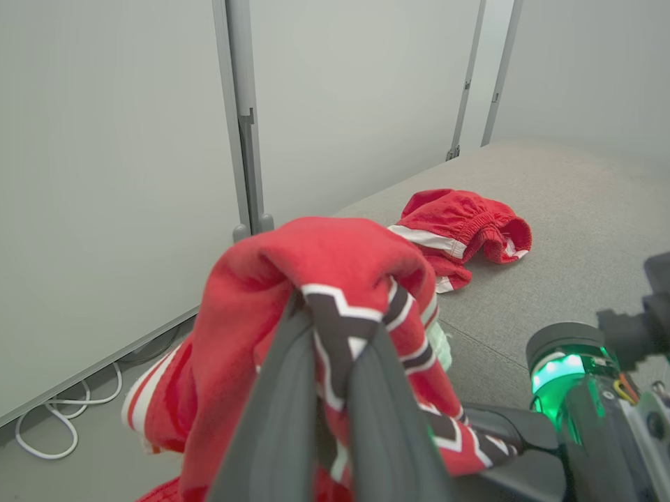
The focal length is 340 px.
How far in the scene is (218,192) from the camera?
0.733 meters

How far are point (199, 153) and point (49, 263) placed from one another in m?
0.316

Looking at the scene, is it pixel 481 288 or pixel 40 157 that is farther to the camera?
pixel 40 157

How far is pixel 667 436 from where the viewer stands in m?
0.106

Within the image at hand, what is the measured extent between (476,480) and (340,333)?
0.272 feet

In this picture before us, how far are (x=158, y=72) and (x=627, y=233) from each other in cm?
82.9

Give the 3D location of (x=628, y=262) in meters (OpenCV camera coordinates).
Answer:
(0.431, 0.017, 0.485)

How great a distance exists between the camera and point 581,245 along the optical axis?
1.691 feet

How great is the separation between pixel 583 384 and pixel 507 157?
2.899ft

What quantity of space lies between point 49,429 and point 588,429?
854 mm

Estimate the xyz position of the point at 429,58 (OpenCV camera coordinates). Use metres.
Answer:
(0.312, -0.637, 1.092)

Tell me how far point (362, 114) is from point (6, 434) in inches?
42.50

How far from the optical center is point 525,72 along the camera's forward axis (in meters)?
1.167

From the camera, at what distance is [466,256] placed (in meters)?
0.449

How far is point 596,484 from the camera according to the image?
0.106 metres

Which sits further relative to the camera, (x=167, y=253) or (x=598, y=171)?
(x=598, y=171)

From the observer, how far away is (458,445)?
0.105 metres

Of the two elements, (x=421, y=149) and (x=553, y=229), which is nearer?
(x=553, y=229)

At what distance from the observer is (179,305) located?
771mm

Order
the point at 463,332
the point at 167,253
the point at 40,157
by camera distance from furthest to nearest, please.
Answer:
the point at 167,253, the point at 40,157, the point at 463,332

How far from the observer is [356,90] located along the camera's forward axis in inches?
36.20

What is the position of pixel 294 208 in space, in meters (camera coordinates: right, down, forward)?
(-0.111, -0.116, 0.928)

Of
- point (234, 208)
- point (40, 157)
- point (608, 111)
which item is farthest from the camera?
point (608, 111)
